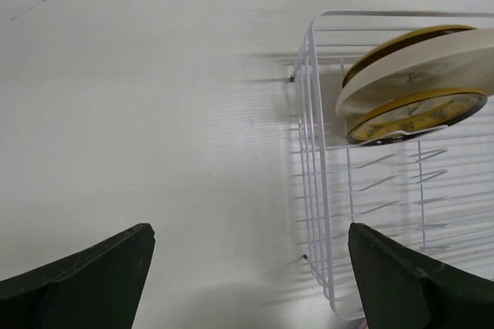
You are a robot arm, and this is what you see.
Can you tell me whether the yellow plate at (426, 109) is more than 40 cm from the gripper's fingertips in a straight line? No.
Considering only the image's vertical axis, to reach the rack at (443, 193), which way does the yellow plate at (426, 109) need to move? down
Is it true that advancing the gripper 50 cm would make its fingertips overshoot the rack at (443, 193)? Yes.
Which side of the rack at (443, 193) are the jaws on in the picture, left or right? left
